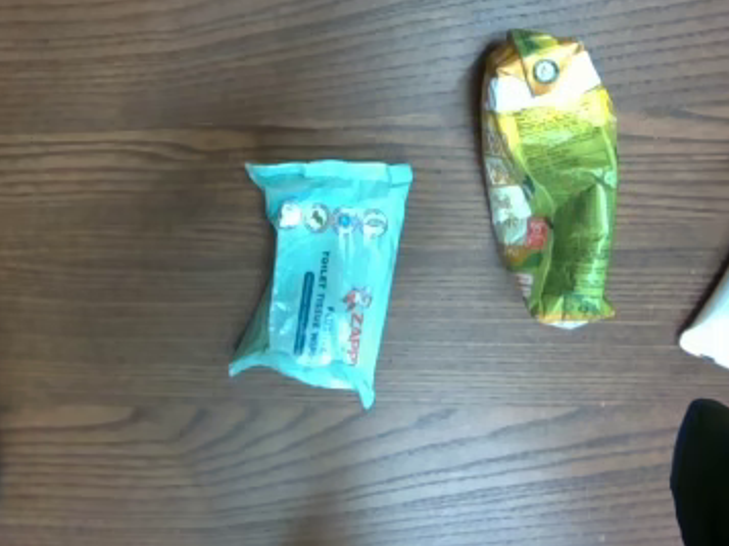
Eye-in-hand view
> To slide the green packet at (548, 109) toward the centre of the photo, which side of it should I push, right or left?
right
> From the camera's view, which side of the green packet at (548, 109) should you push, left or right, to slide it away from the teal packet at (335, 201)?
left
